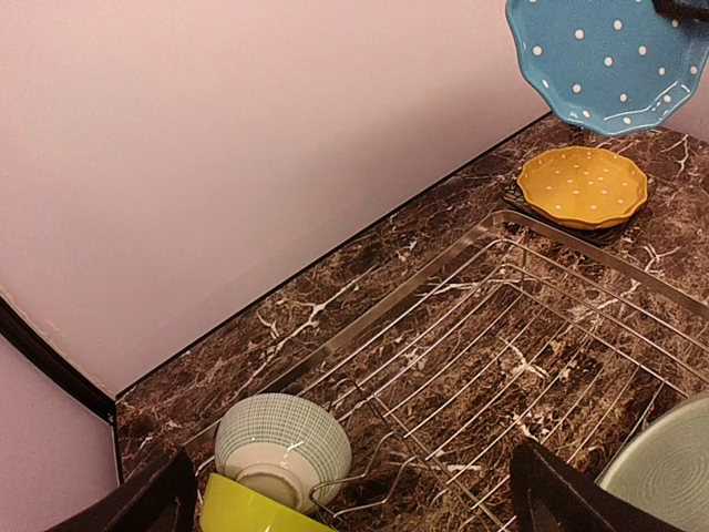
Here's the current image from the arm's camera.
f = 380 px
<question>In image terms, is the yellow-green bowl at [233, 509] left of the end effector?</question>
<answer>yes</answer>
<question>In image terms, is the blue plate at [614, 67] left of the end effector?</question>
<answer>no</answer>
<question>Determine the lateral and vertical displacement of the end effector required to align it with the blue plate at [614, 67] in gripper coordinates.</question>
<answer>The in-plane displacement from the gripper axis to the blue plate at [614, 67] amounts to 220 mm right and 146 mm up.</answer>
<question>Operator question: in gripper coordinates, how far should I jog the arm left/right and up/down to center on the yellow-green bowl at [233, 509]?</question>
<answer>The gripper should go 73 mm left and 131 mm down.</answer>
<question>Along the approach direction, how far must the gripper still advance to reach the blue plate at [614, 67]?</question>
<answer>Approximately 216 mm.</answer>
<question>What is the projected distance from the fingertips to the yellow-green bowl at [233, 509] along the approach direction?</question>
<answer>About 56 mm, forward only.</answer>
